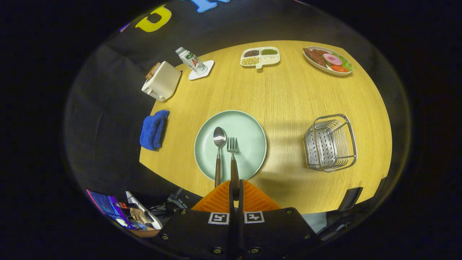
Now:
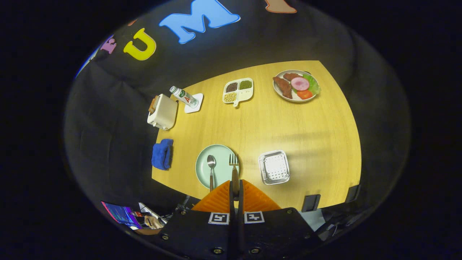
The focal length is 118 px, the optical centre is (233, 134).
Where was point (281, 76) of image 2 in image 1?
[311, 50]
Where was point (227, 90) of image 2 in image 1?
[246, 55]
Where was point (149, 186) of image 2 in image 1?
[136, 171]
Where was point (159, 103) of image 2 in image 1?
[160, 68]
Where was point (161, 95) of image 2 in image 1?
[164, 62]
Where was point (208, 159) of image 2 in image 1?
[215, 134]
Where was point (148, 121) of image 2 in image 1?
[143, 88]
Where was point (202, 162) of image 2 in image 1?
[205, 139]
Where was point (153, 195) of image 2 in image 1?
[140, 182]
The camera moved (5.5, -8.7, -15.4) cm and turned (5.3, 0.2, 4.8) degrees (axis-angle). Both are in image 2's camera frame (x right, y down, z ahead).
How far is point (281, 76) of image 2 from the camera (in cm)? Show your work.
In image 1: (311, 50)
Lens distortion: too large to triangulate
Depth by eye ≈ 46.4 cm
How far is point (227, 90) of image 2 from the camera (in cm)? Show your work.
In image 1: (246, 55)
Lens distortion: too large to triangulate
Depth by eye ≈ 58.8 cm
